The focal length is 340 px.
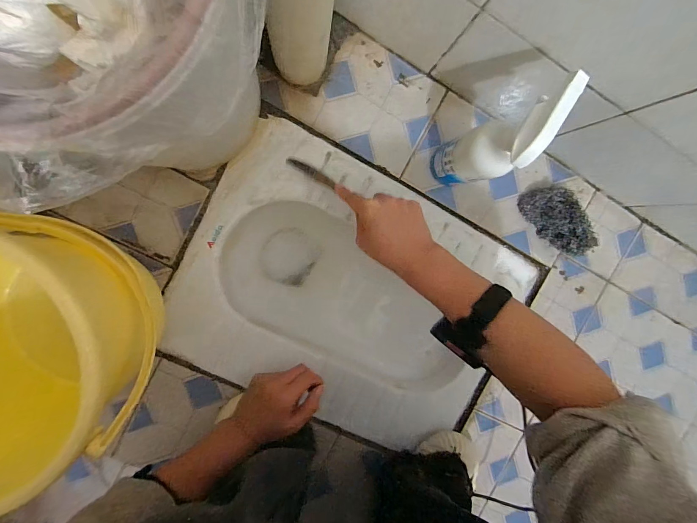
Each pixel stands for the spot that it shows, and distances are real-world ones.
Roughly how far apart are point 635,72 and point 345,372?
1.697ft

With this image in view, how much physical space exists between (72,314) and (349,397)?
1.329ft

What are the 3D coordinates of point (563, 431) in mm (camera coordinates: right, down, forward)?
(174, 138, 275)

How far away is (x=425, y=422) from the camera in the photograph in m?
0.570

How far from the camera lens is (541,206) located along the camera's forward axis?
0.530 metres

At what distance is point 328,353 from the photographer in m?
0.572

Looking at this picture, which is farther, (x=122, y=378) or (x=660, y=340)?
(x=660, y=340)

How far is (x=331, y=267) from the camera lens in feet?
2.182

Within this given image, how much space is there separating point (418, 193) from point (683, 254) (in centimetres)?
46.8

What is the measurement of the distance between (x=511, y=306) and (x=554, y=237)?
9.68 inches

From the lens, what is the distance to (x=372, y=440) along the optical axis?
55.0 cm

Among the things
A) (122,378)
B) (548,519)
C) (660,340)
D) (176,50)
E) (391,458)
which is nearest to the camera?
(176,50)

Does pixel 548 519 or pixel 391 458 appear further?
pixel 391 458

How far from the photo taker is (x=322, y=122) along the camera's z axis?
497 mm

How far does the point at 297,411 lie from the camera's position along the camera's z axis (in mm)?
450

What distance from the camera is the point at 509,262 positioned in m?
0.560

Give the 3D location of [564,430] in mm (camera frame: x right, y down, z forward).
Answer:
(175, 137, 276)

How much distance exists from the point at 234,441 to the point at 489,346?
327mm

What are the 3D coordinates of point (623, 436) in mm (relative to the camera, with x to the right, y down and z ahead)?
(207, 132, 256)

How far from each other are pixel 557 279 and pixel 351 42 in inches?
19.36

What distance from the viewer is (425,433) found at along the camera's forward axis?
1.847 feet

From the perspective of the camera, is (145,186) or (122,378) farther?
(145,186)

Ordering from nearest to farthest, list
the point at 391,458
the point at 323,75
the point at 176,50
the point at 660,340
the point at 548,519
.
the point at 176,50
the point at 548,519
the point at 323,75
the point at 391,458
the point at 660,340
